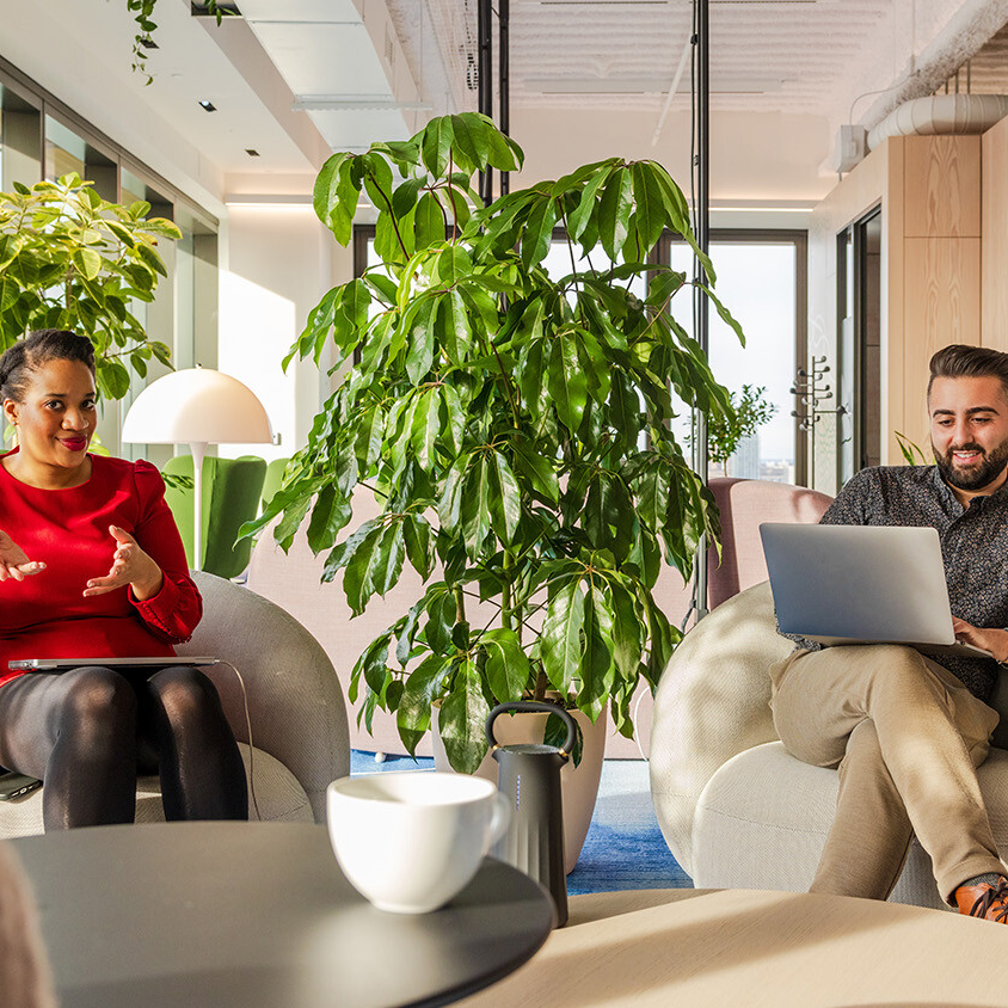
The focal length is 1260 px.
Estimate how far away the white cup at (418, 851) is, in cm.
88.4
